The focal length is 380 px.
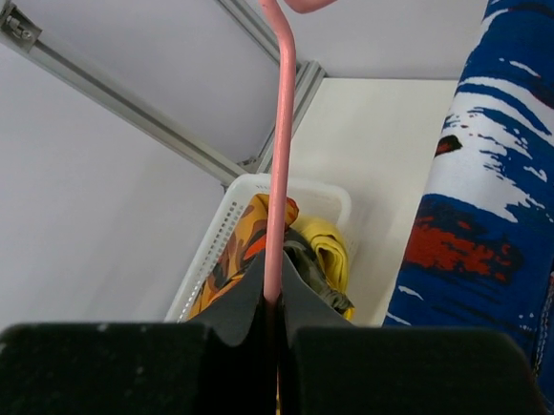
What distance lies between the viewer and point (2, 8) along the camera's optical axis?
397mm

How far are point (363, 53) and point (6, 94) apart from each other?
0.559 m

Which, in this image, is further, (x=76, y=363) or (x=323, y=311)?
(x=323, y=311)

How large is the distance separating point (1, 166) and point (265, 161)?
43.2 centimetres

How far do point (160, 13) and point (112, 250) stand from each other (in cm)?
42.6

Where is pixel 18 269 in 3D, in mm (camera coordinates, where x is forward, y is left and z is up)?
(594, 416, -100)

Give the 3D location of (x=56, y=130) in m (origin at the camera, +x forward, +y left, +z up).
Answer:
(0.579, 0.343, 0.121)

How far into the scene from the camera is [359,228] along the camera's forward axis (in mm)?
565

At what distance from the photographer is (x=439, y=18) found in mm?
489

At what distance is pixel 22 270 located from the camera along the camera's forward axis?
0.599 meters

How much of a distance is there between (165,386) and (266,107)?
2.678ft

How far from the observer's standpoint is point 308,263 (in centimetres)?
37.7

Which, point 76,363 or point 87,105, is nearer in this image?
point 76,363

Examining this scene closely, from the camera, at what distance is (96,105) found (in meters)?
0.607

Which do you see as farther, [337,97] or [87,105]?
[337,97]

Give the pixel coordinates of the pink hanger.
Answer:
[280, 154]

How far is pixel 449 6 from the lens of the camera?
46.4 cm

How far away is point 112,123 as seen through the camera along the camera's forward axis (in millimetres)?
629
